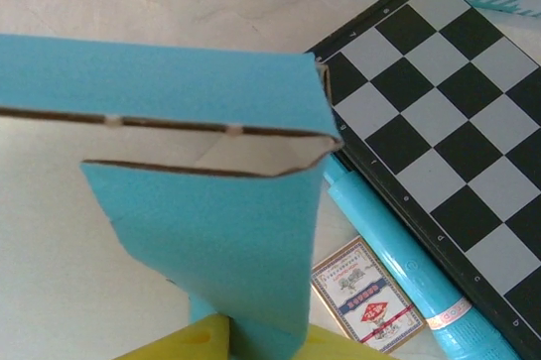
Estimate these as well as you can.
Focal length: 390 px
To approach the slim teal tube from its side facing toward the gripper, should you come in from the right or left, in the camera's view?
Left

I want a half-size crop that excludes the slim teal tube. Which half do I discard, left or right?
Right

